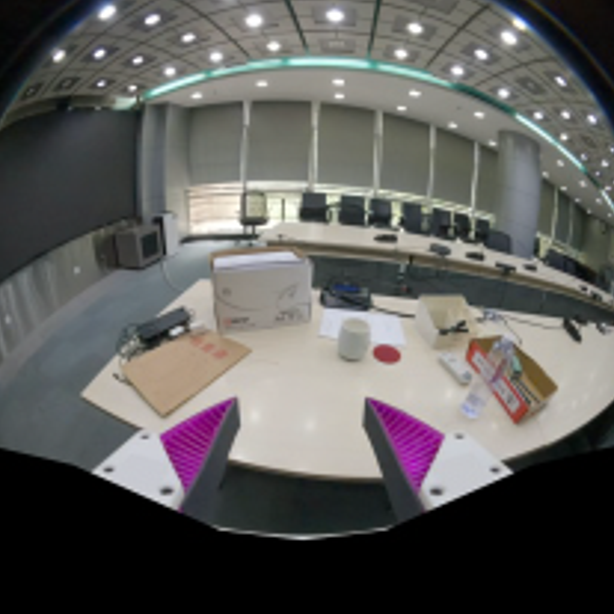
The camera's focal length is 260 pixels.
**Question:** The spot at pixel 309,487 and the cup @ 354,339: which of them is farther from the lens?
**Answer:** spot at pixel 309,487

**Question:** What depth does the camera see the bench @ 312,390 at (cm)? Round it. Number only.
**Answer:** 63

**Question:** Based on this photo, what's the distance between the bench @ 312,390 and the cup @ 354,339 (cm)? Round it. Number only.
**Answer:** 18

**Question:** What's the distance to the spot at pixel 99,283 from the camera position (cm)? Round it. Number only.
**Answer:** 302

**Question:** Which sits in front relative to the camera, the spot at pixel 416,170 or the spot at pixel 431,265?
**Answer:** spot at pixel 431,265

